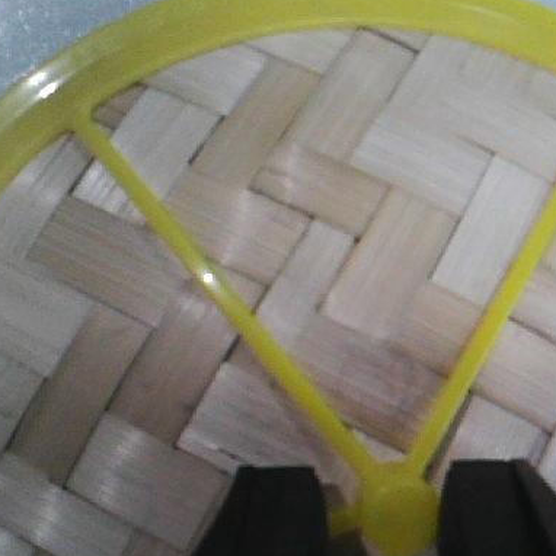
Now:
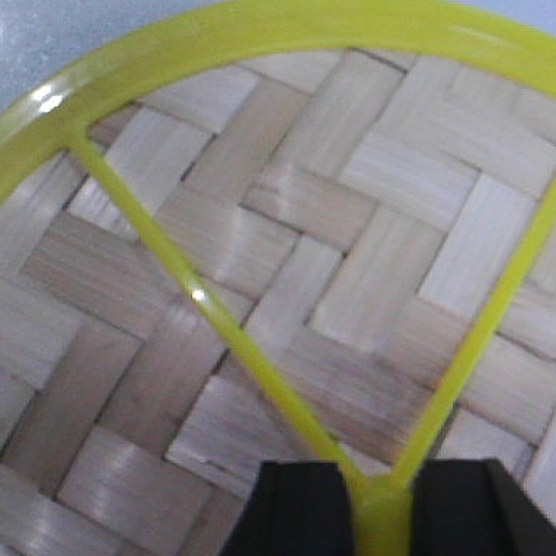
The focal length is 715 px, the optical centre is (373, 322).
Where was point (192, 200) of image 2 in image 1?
[201, 183]
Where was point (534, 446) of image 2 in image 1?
[549, 432]
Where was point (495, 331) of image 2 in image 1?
[509, 316]
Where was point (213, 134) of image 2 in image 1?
[221, 116]
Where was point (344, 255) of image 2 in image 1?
[356, 240]
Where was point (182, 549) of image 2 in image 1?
[194, 538]
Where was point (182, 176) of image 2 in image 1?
[190, 159]
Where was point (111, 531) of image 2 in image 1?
[122, 520]
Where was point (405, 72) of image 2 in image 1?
[416, 52]
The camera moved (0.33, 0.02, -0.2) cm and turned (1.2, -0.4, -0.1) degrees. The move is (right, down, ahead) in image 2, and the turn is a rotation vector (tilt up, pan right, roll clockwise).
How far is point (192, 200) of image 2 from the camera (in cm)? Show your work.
Match in image 1: (201, 183)
Lens distortion: small
Without the rotation = (201, 183) rotated by (-1.2, 0.4, 0.1) degrees = (207, 198)
Parallax in x = 207 - 192 = 15 px
Pixels from centre = 207 - 373 = -166 px
Depth = (focal length * move right - pixels from centre * move ahead) / parallax = (715 * 0.33 - (-166) * (-0.2)) / 15 = (235.95 - 33.2) / 15 = 202.75 / 15 = 13.5 cm
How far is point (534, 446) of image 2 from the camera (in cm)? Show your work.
Match in image 1: (549, 432)
Lens distortion: small
Without the rotation = (549, 432) rotated by (-1.2, 0.4, 0.1) degrees = (555, 448)
Parallax in x = 555 - 534 = 21 px
Pixels from centre = 555 - 373 = 182 px
Depth = (focal length * move right - pixels from centre * move ahead) / parallax = (715 * 0.33 - 182 * (-0.2)) / 21 = (235.95 - (-36.4)) / 21 = 272.35 / 21 = 13.0 cm
